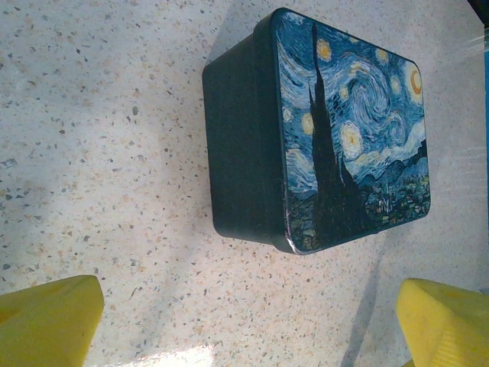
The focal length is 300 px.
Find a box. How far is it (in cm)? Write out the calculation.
Position in the image: (315, 111)
Opposite edges: (307, 17), (324, 247)
Apparent size = √((324 − 307)² + (247 − 17)²) = 231 px
Actual size ≈ 12.6 cm
Depth = focal length × actual size / apparent size = 300 × 12.6 / 231 = 16.4 cm
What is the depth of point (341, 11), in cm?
31.5
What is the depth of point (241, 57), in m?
0.168
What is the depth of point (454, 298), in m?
0.074
